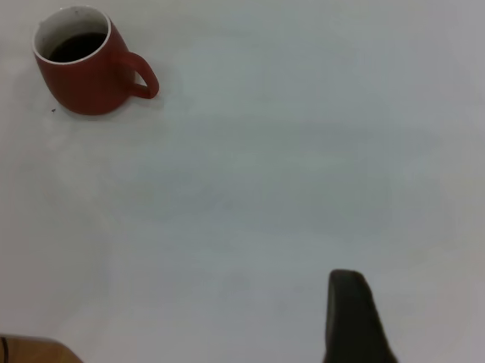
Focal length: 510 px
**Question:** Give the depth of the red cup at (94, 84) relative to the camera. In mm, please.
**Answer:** 534 mm from the camera.

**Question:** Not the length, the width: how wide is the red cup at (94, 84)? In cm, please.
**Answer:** I'd estimate 9.4 cm.

